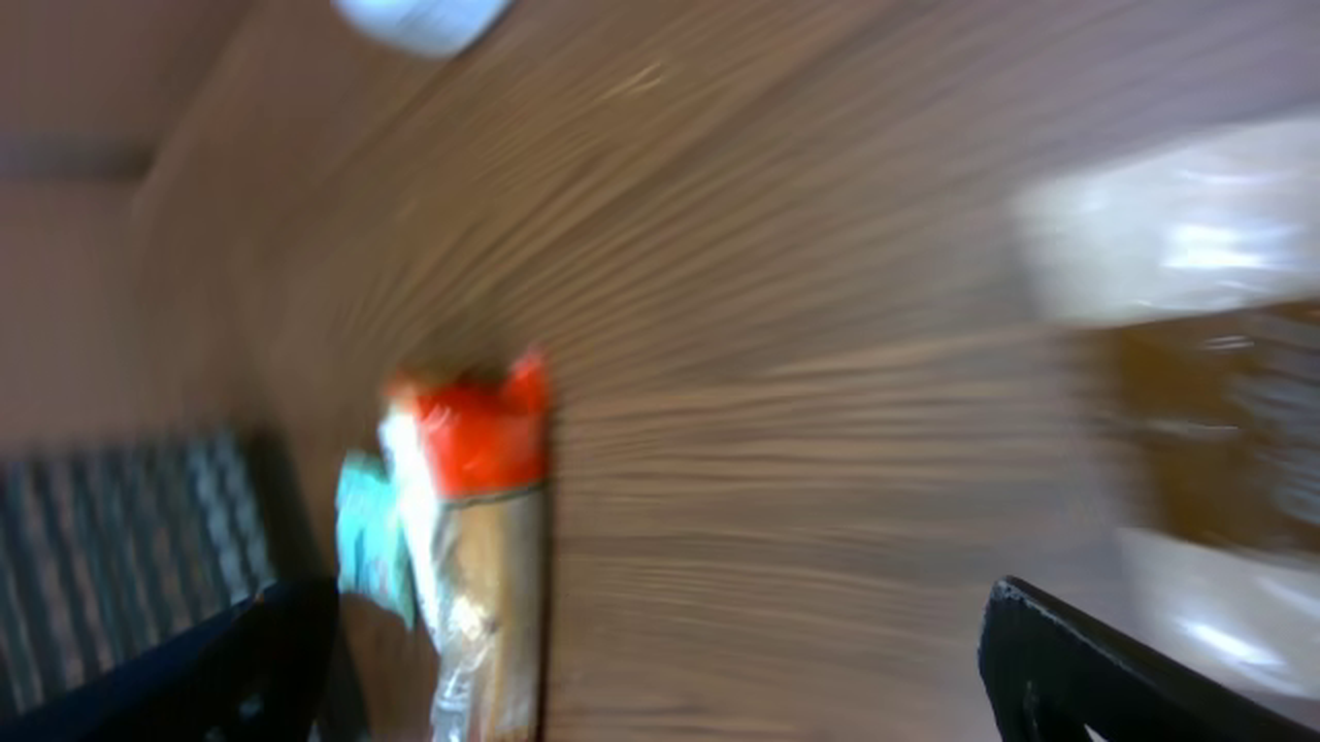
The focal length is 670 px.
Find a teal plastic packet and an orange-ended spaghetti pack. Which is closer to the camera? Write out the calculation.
Teal plastic packet: at (374, 565), depth ≈ 50.2 cm
Orange-ended spaghetti pack: at (465, 425), depth ≈ 35.6 cm
Depths: 35.6 < 50.2
Answer: orange-ended spaghetti pack
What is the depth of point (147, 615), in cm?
52.2
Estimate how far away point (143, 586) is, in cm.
52.5
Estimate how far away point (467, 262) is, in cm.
41.0
